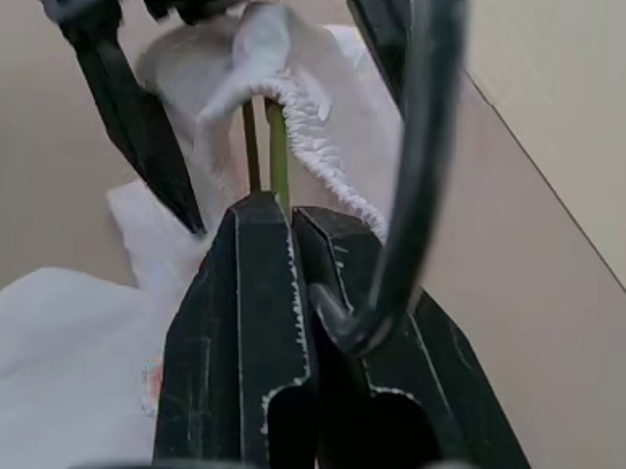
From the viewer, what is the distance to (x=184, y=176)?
0.627 ft

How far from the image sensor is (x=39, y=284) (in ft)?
1.080

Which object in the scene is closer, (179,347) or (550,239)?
(179,347)

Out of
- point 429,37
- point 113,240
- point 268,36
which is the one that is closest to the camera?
point 429,37

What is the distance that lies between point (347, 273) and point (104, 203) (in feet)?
1.037

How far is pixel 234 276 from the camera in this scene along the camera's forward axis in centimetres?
7.0

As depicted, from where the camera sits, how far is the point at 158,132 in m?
0.188

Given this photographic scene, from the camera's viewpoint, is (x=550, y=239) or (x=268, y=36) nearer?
(x=268, y=36)

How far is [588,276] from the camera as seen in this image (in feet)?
1.281

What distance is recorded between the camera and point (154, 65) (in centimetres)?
19.3

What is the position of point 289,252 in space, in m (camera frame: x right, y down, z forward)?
(-0.003, 0.002, 0.073)

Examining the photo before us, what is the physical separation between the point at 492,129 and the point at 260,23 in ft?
0.950

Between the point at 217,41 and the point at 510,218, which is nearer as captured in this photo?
the point at 217,41

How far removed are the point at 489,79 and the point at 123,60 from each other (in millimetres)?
320

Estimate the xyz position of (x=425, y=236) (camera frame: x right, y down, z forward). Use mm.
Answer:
(10, 0, 62)

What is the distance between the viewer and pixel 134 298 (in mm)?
339

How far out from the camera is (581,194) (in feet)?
1.363

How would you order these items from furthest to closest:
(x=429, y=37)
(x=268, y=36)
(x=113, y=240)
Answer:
(x=113, y=240), (x=268, y=36), (x=429, y=37)

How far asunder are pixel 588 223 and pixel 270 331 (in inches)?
15.07

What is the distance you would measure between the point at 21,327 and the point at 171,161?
0.601ft

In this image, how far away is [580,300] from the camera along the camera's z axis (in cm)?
38.2

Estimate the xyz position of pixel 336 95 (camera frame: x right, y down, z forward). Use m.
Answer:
(0.007, -0.040, 0.183)

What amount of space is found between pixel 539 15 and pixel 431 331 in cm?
47.8
